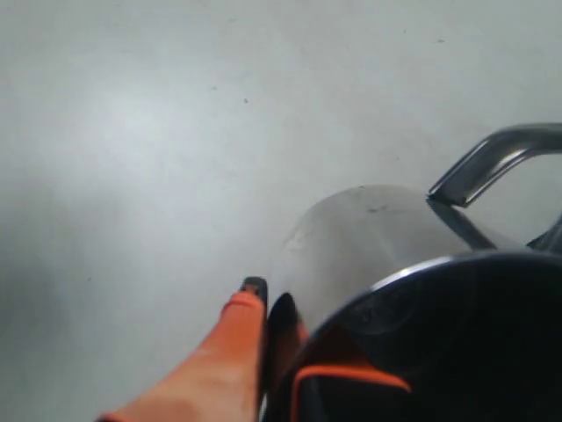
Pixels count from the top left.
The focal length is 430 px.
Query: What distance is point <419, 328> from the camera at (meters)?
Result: Maybe 0.148 m.
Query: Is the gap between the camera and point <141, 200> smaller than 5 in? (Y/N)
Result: N
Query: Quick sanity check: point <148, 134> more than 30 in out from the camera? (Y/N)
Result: N
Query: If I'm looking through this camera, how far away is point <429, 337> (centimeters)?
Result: 14.6 cm or so.
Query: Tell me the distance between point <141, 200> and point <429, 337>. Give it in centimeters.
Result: Looks like 22.4 cm.
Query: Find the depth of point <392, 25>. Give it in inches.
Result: 16.3 in or so.
